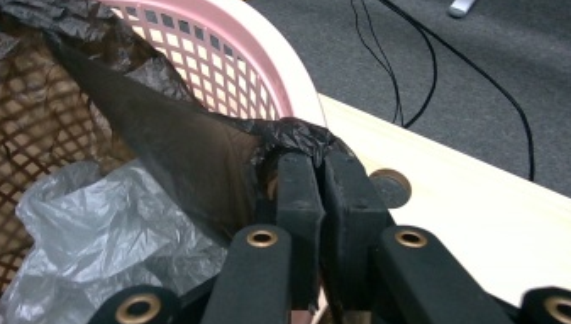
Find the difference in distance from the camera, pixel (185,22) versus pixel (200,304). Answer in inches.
Roughly 5.5 inches.
